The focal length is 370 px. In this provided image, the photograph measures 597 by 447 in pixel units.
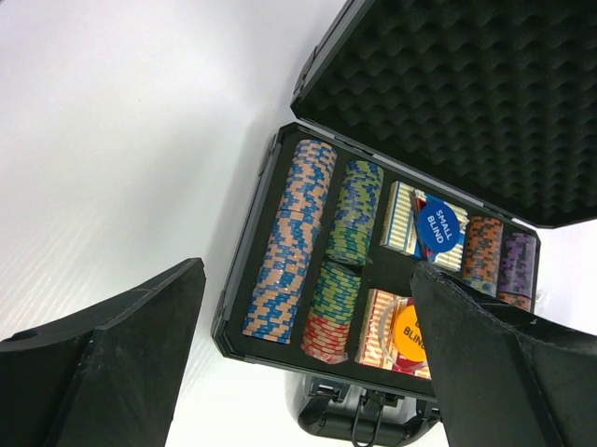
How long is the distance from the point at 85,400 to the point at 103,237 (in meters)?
0.27

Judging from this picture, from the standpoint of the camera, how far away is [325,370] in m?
0.30

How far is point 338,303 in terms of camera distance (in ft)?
0.99

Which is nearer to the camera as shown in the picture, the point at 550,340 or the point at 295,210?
the point at 550,340

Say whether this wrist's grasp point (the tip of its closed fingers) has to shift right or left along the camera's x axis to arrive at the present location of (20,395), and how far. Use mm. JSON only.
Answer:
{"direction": "left", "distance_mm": 46}

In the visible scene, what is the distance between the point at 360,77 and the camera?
29.0 cm

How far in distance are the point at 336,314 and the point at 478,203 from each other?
214mm

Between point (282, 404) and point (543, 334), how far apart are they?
30.9 cm

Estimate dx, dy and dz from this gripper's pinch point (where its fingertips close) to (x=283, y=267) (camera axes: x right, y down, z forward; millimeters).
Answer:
(-17, 16, 140)

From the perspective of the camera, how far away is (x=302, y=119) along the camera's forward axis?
328mm

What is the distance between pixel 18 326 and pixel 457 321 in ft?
1.05

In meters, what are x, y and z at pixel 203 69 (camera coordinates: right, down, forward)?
(-0.098, -0.153, 0.359)

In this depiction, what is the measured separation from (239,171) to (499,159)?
253 mm

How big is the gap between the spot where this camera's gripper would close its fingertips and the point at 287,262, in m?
0.14

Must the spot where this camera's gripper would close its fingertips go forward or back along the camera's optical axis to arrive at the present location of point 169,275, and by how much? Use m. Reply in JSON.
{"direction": "back", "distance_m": 0.026}

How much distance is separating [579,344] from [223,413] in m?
0.32

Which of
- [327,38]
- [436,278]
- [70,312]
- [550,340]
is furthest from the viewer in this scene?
[70,312]

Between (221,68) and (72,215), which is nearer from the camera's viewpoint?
(72,215)

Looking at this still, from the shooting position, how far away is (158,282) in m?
0.12

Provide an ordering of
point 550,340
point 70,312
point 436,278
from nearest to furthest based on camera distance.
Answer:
1. point 550,340
2. point 436,278
3. point 70,312

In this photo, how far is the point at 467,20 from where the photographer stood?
0.752 feet

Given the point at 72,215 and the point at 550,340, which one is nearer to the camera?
the point at 550,340

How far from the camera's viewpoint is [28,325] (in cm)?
27.9

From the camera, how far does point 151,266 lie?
316mm

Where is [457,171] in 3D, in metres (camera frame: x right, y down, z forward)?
(0.159, -0.054, 0.375)

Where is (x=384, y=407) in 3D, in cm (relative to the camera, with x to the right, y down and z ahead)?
(8.2, 18.5, 36.4)

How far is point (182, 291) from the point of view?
125mm
